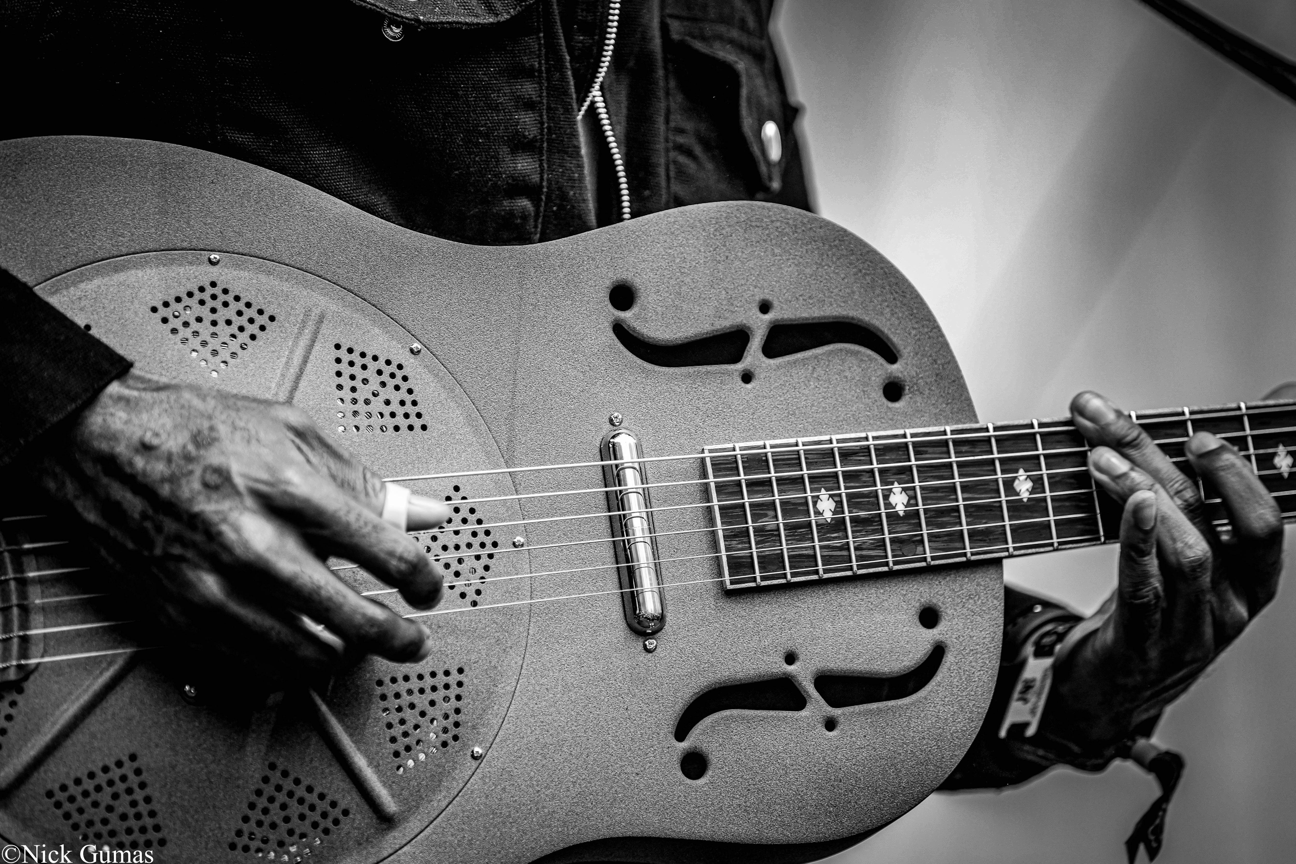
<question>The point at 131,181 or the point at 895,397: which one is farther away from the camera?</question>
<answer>point at 895,397</answer>
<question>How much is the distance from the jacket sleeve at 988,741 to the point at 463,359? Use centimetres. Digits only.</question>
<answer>28</answer>
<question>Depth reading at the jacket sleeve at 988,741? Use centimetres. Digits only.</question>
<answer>54</answer>
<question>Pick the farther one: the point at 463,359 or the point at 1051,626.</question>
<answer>point at 1051,626</answer>
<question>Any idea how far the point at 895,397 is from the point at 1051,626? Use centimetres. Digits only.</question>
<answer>14</answer>
